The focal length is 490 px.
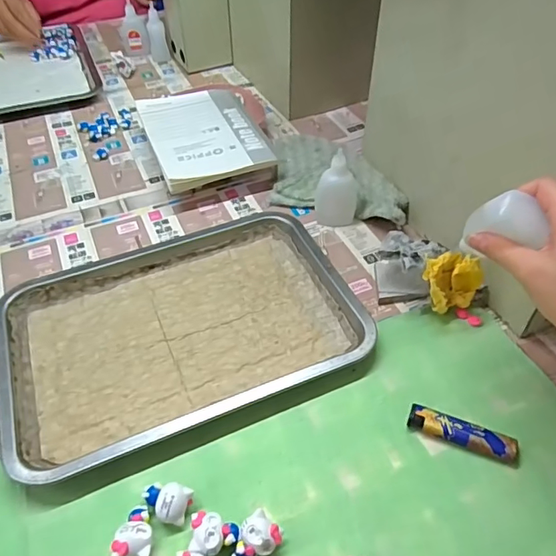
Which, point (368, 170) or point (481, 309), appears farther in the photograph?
point (368, 170)

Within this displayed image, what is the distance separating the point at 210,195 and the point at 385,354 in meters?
0.300

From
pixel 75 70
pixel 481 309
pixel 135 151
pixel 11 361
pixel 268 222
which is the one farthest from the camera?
pixel 75 70

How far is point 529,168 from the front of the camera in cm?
39.2

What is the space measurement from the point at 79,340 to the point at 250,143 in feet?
1.030

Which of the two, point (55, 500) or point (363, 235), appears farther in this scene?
point (363, 235)

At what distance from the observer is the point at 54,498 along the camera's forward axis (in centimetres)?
35.8

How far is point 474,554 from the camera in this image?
33.0 centimetres

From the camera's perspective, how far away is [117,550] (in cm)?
31.8

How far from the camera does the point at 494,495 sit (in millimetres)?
355

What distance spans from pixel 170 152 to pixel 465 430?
44.6cm

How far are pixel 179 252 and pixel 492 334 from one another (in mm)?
322

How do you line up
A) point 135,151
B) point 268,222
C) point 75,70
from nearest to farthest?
point 268,222 → point 135,151 → point 75,70

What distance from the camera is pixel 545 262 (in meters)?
0.296

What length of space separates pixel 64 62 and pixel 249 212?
537mm

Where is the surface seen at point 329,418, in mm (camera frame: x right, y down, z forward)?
(41, 113, 397)

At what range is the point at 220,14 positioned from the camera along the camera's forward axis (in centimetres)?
80.9

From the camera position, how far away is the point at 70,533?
34.4 centimetres

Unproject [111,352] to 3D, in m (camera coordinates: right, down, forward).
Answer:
(-0.150, 0.067, 0.448)

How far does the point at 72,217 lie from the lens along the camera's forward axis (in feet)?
1.917

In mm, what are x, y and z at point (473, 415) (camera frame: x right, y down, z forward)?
(157, 110, 396)

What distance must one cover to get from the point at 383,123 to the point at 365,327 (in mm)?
248

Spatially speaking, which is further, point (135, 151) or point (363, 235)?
point (135, 151)
